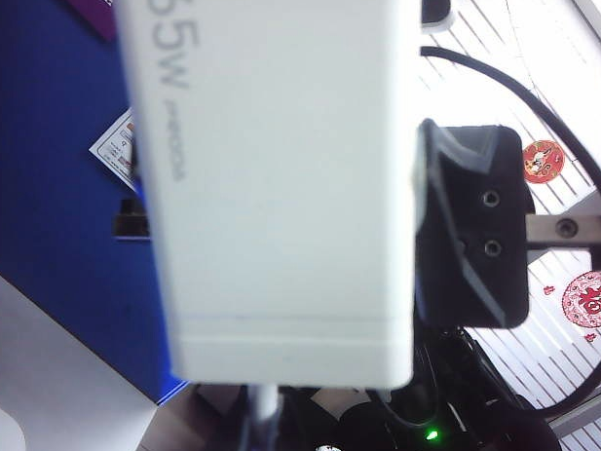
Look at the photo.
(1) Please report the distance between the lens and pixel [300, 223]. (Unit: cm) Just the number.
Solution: 6.8
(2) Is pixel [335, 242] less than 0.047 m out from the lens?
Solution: no
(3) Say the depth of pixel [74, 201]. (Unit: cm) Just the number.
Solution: 57.6
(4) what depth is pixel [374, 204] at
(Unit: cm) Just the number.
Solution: 6.6
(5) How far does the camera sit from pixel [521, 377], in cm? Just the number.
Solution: 206.7
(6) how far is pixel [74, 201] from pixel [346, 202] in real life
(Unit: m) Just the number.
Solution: 0.591
